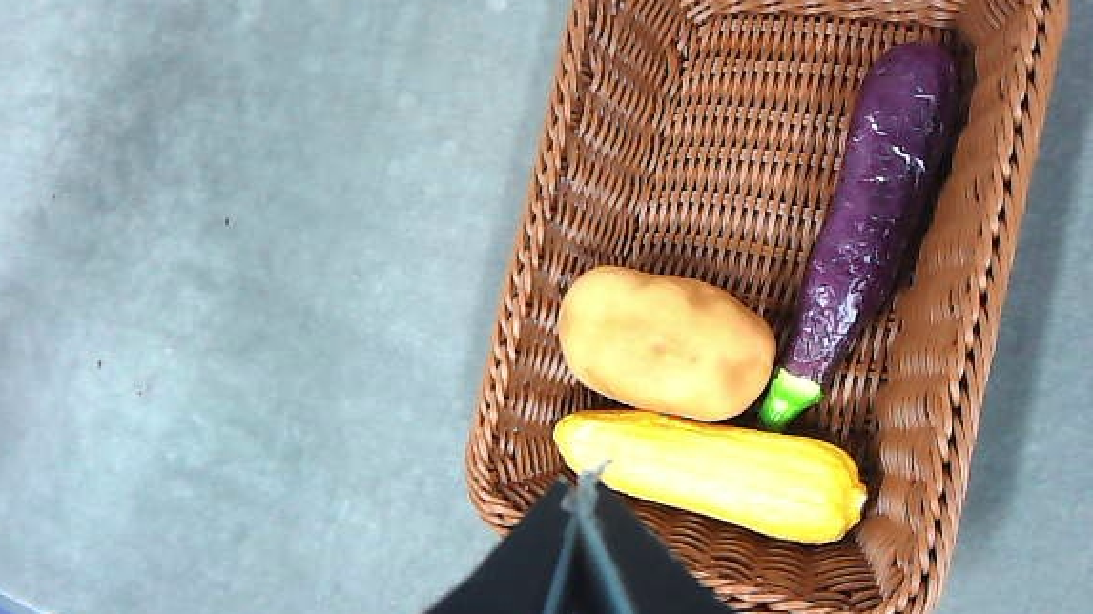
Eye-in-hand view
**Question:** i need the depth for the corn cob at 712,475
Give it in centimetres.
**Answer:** 34.5 cm or so.

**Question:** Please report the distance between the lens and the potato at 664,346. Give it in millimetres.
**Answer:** Depth: 338 mm.

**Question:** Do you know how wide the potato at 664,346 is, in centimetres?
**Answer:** It's about 5.5 cm across.

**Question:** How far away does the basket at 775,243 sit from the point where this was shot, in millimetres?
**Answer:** The basket at 775,243 sits about 388 mm away.

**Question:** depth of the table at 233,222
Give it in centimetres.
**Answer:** Somewhere near 50.3 cm.

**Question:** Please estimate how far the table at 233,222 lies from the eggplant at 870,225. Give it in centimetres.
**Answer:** approx 35.8 cm

